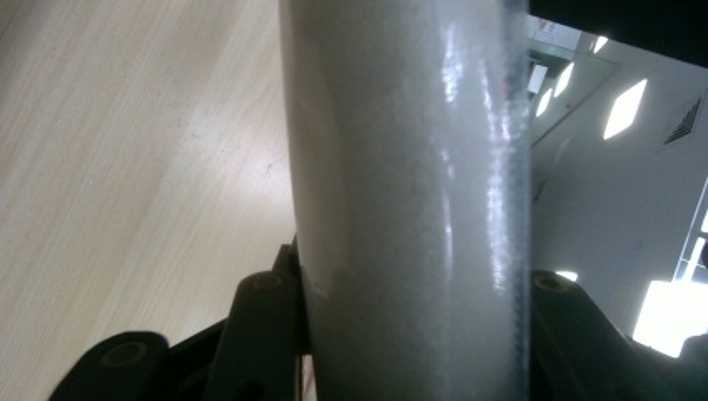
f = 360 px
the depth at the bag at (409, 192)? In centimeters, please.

6

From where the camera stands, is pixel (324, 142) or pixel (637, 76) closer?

pixel (324, 142)

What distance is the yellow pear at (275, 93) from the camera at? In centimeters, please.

no yellow pear in this image

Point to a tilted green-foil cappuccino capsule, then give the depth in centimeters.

tilted green-foil cappuccino capsule not visible

